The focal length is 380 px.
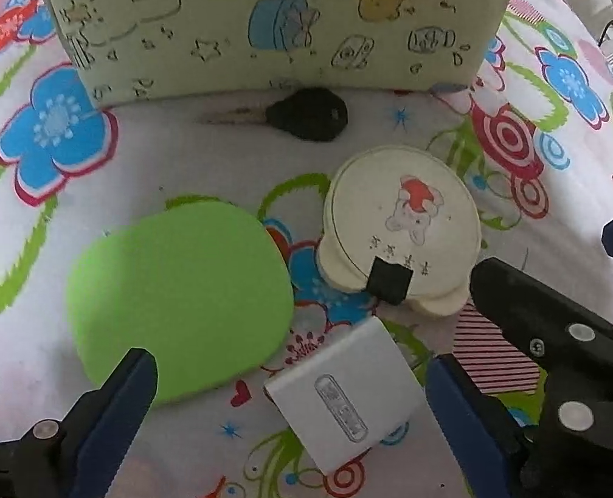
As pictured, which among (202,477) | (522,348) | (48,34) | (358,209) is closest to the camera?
(522,348)

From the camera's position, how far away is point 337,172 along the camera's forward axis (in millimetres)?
168

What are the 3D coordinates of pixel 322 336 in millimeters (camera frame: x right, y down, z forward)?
(7, 35, 145)

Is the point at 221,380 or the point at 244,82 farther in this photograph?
the point at 244,82

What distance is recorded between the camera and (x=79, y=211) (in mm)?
146

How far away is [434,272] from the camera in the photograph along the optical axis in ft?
0.49

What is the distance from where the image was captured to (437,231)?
0.16m

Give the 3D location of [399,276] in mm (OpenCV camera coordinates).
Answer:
(37, 11, 147)

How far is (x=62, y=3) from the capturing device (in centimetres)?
9.6

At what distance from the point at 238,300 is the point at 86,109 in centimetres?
13.2

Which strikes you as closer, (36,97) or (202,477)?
(202,477)

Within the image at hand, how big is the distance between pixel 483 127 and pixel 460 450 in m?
0.18

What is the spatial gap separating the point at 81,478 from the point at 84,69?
160 millimetres

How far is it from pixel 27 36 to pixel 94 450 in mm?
275

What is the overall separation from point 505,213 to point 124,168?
0.19 metres

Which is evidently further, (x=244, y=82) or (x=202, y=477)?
(x=244, y=82)

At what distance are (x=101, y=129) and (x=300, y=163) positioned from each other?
102 mm

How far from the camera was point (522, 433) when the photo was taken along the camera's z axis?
65mm

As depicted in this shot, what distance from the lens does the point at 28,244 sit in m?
0.14

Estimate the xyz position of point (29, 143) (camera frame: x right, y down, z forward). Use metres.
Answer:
(-0.147, -0.057, 0.153)

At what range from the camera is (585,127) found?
0.21 m

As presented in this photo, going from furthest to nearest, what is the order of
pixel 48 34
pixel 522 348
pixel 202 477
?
pixel 48 34 → pixel 202 477 → pixel 522 348

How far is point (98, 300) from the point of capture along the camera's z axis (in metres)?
0.13
